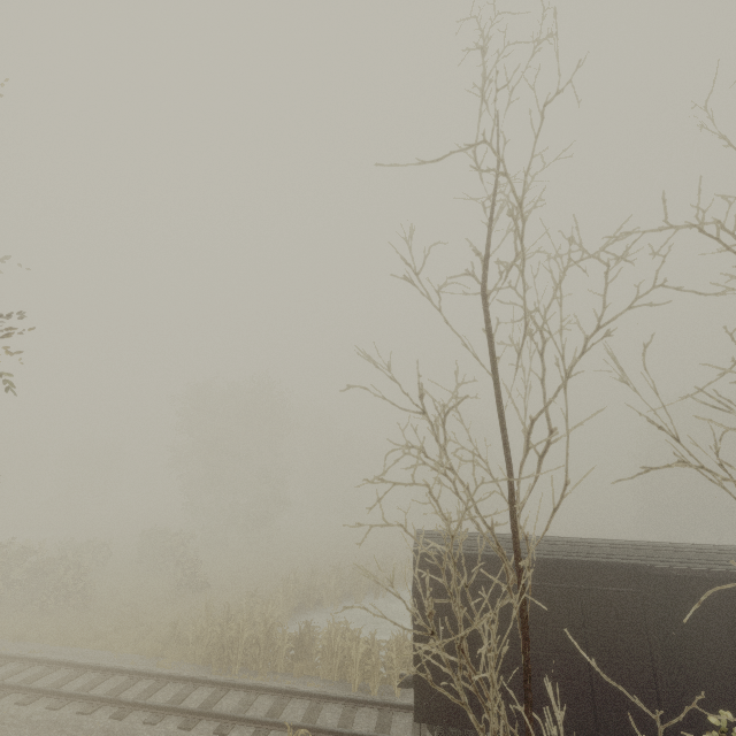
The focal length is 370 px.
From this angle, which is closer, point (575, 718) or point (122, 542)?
point (575, 718)

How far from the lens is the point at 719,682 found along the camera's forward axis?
26.0 ft

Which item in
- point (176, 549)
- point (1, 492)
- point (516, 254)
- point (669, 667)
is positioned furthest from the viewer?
point (1, 492)

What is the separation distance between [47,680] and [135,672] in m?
2.67

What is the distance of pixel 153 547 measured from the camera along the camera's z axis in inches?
1143

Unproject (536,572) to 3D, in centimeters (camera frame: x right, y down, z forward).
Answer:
(416, 504, 908)

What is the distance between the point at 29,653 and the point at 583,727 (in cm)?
1834

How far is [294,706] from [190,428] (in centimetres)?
2924

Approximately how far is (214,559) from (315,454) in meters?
28.4

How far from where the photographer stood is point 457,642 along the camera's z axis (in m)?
4.14

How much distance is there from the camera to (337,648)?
1312 centimetres

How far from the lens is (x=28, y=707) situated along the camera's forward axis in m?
10.5

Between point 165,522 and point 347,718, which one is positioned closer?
point 347,718

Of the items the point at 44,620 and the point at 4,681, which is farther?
the point at 44,620

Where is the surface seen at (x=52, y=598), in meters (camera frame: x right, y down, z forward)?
(-15.76, 11.51, 18.38)

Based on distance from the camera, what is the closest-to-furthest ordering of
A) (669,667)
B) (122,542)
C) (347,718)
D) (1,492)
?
(669,667)
(347,718)
(122,542)
(1,492)
